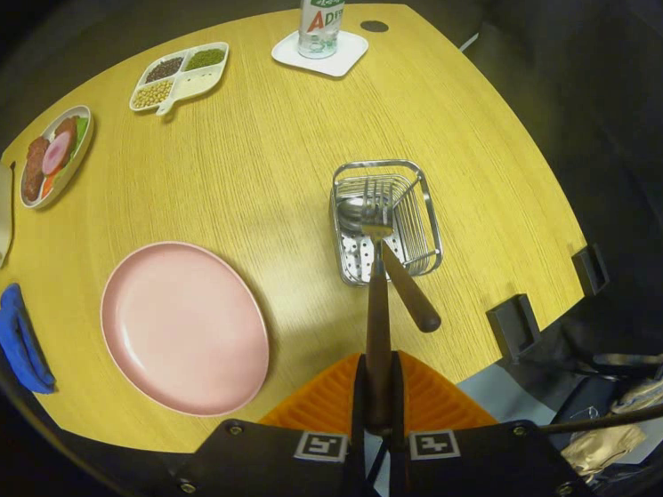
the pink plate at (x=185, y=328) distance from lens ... 261 millimeters
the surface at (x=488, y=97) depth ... 389 millimeters
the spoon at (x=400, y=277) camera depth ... 168 millimeters
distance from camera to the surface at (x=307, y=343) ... 276 millimeters
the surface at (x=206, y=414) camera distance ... 223 millimeters
